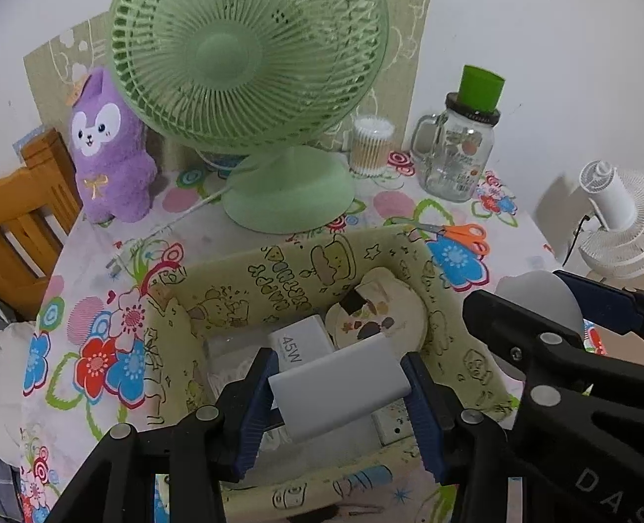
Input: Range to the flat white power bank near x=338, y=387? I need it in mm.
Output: about 96 mm
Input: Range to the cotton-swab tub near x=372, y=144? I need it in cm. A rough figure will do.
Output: about 38 cm
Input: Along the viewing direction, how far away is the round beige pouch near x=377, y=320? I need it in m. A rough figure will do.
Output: about 0.22 m
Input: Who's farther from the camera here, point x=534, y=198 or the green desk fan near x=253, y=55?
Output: point x=534, y=198
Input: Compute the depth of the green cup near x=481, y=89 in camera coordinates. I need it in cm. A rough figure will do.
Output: about 27 cm
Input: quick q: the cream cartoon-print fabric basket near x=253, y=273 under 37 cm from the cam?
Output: yes
